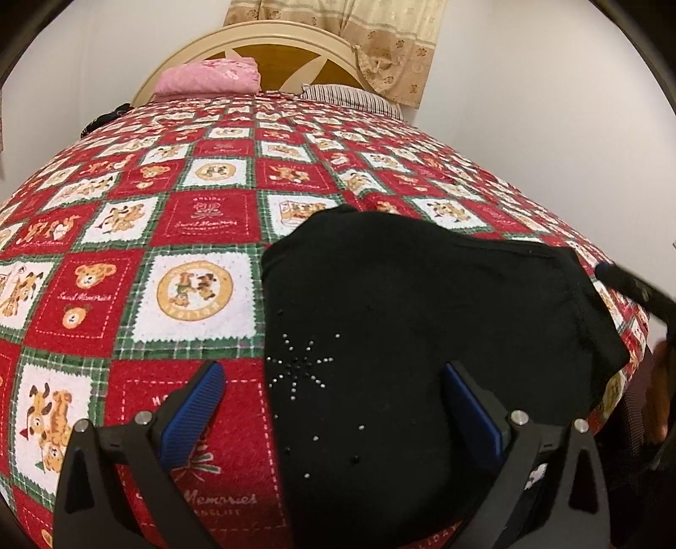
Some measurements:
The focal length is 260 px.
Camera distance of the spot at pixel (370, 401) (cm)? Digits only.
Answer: 9.7
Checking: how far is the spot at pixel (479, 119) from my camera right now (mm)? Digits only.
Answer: 1505
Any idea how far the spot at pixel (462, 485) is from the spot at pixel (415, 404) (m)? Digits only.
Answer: 0.044
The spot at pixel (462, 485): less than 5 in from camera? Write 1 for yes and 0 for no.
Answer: 1
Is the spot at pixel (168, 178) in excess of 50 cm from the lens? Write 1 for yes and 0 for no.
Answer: 0
